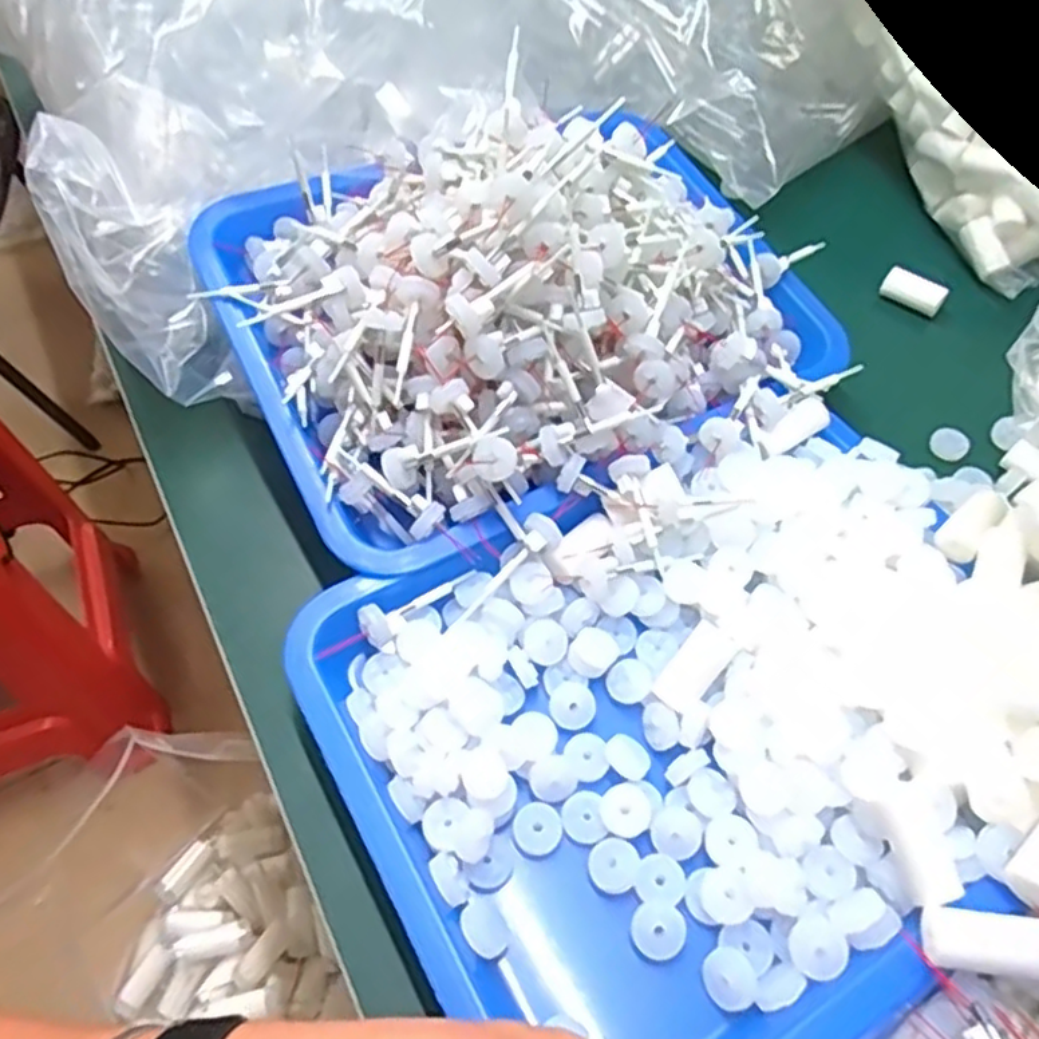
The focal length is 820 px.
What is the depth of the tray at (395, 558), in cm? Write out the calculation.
Endpoints: (319, 534), (815, 296)
Real size ≈ 30.5 cm
Size in the image = √((815 − 319)² + (534 − 296)²) = 550 px
Depth = focal length × real size / size in the image = 820 × 30.5 / 550 = 45.5 cm
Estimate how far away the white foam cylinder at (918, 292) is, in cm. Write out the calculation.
Endpoints: (884, 278), (942, 305)
Real size ≈ 4.5 cm
Size in the image = √((942 − 884)² + (305 − 278)²) = 64 px
Depth = focal length × real size / size in the image = 820 × 4.5 / 64 = 57.7 cm
